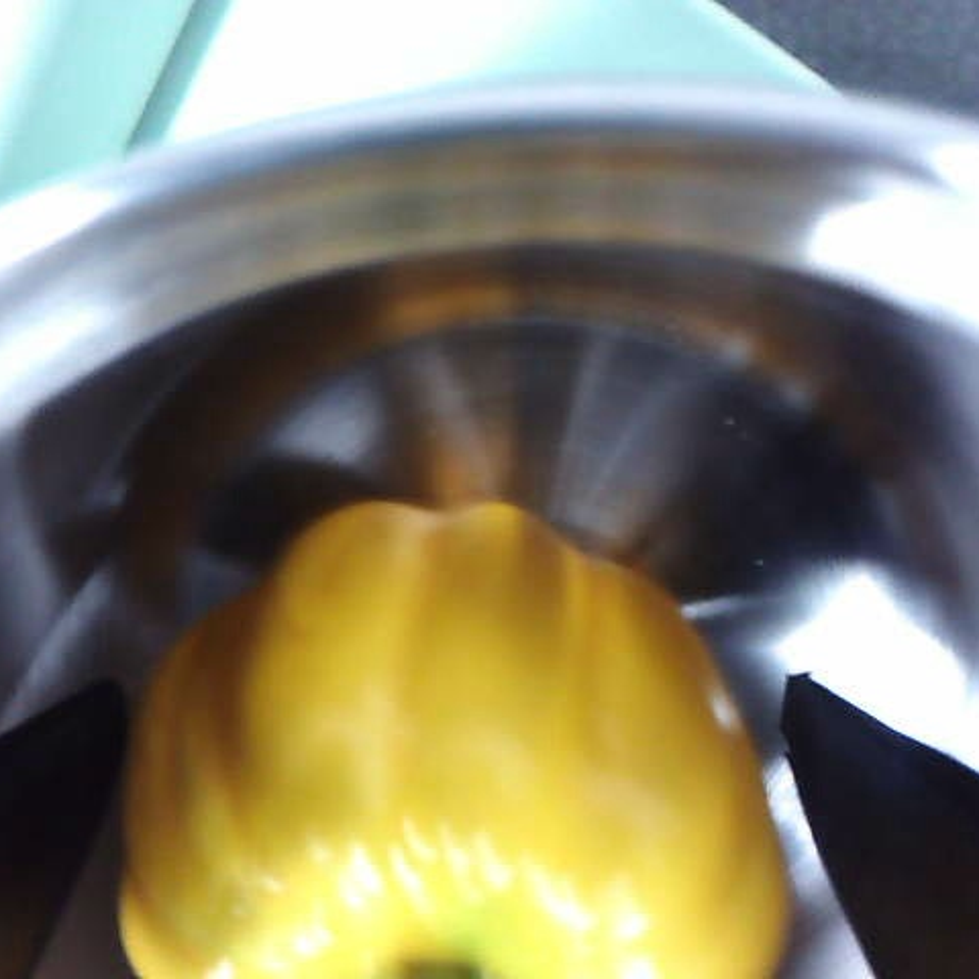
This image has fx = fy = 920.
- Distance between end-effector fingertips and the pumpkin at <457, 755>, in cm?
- Something like 2.9 centimeters.
